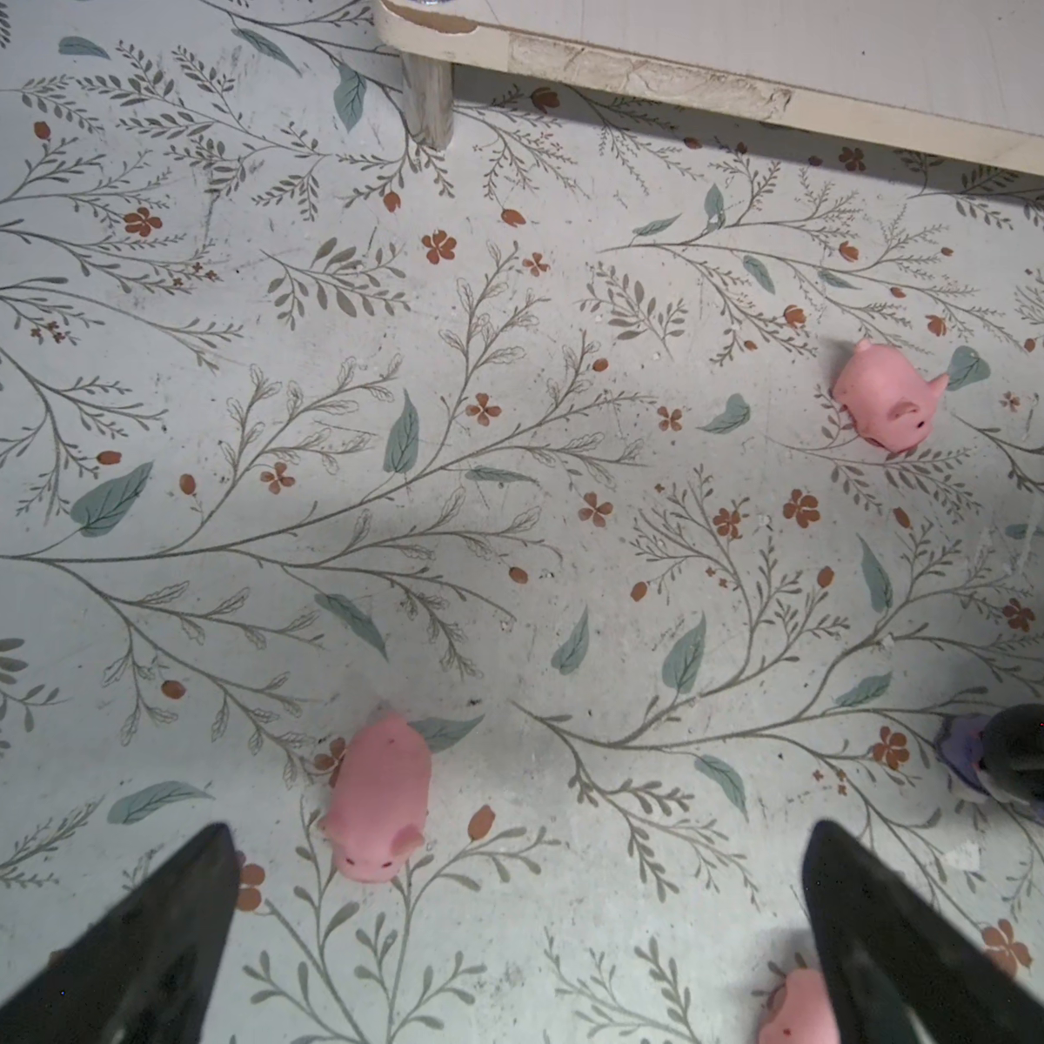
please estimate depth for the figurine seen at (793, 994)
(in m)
0.194

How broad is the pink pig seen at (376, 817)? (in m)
0.029

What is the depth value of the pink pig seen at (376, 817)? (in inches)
7.1

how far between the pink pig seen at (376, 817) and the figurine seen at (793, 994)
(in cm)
14.9

